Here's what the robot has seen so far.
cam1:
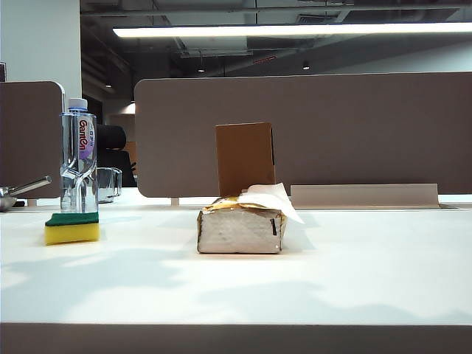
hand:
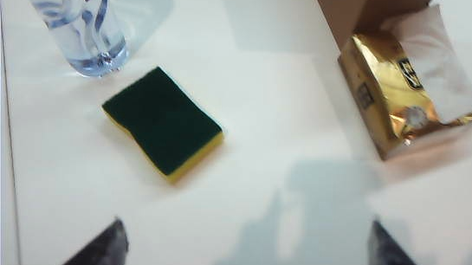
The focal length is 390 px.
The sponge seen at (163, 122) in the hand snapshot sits 15.4 inches from the camera.
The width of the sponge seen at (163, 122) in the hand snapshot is 2.6 inches.
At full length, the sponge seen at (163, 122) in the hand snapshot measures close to 4.1 inches.
